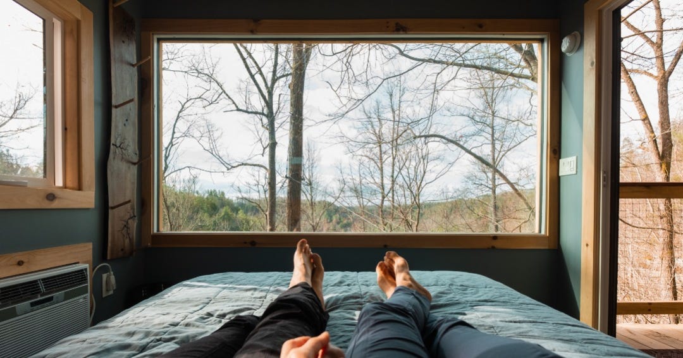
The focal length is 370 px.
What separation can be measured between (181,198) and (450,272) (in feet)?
6.20

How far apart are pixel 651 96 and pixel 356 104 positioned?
6.02 feet

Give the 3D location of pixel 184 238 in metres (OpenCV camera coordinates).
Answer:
(-1.07, 0.41, 2.49)

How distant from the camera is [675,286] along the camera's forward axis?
2.48 metres

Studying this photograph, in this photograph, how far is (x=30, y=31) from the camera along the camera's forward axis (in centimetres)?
169

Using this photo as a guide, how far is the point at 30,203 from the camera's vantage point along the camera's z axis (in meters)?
1.53

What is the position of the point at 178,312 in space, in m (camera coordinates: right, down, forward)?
(-0.51, 0.42, 1.15)

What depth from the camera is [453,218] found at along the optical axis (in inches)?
102

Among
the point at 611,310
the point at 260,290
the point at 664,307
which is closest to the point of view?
the point at 260,290

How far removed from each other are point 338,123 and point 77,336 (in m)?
1.96

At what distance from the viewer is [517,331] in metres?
1.00

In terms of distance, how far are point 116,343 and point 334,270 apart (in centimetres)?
170

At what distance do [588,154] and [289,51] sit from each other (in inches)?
79.3

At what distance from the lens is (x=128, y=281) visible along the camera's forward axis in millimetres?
2291

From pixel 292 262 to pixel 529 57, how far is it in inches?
85.6

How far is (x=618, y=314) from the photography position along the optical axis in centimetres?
247

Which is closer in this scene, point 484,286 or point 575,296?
point 484,286

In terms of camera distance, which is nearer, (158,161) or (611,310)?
(611,310)

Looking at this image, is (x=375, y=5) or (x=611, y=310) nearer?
(x=611, y=310)

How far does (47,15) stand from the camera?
1.77m

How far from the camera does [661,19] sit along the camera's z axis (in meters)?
2.15

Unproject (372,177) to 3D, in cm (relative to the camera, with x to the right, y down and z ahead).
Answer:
(22, -1, 262)

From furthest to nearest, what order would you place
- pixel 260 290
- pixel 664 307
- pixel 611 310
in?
pixel 664 307, pixel 611 310, pixel 260 290
